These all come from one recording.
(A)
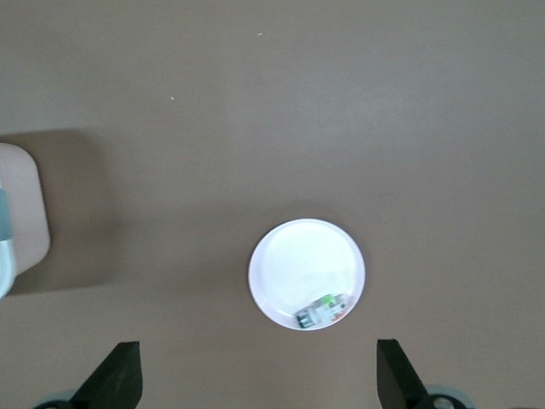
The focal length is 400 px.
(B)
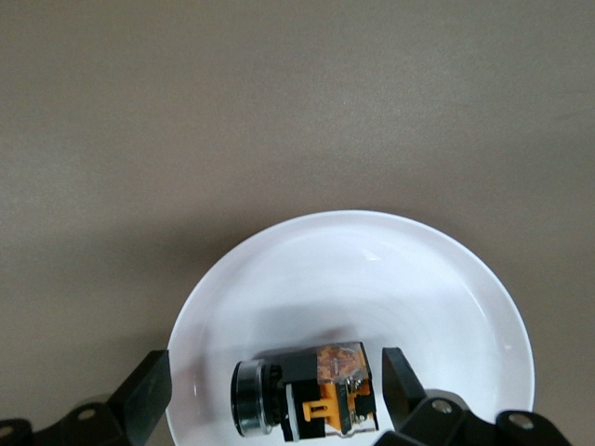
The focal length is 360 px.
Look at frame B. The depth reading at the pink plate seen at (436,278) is 18.5 cm.
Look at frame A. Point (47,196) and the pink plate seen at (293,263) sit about 41.3 cm from each other.
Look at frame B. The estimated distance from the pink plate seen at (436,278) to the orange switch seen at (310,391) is 8.4 cm.
